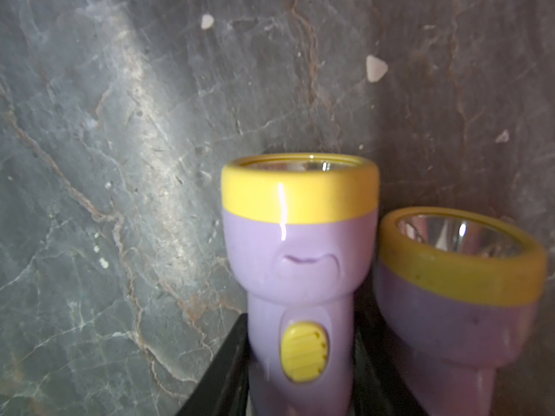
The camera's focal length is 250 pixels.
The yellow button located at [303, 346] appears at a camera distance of 6.8 centimetres.
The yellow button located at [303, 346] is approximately 1.3 centimetres in width.
